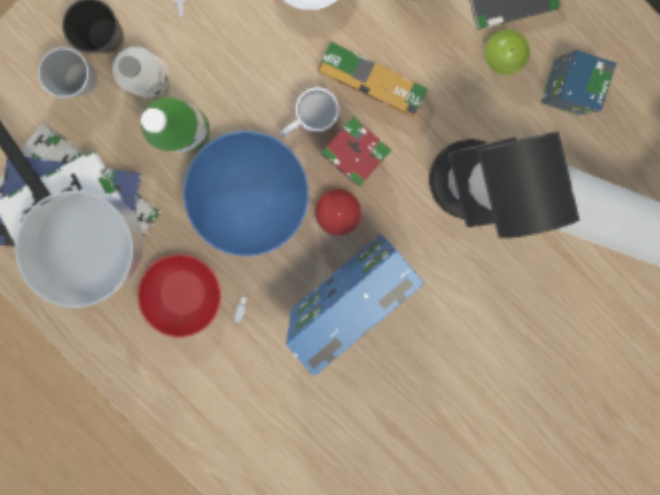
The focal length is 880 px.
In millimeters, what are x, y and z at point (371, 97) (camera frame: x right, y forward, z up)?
(67, 1427, 245)

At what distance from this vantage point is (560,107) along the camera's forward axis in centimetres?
141.7

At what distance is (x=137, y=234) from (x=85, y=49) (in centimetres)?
29.8

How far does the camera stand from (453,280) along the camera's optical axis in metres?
1.464

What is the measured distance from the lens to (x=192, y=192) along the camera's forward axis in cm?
139.2

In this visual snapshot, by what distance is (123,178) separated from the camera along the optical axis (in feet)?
4.544

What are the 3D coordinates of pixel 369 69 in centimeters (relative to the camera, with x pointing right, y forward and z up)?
(6.2, 139.2, 28.4)

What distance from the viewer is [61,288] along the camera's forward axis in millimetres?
1365

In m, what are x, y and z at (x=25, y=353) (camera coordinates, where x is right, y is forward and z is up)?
(-0.758, 2.215, -0.260)

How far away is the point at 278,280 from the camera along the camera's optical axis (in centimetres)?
145.9

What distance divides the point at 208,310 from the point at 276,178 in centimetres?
24.3

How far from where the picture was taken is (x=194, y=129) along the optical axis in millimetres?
1252

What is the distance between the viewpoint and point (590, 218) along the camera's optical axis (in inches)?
41.64

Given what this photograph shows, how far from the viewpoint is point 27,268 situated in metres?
1.306
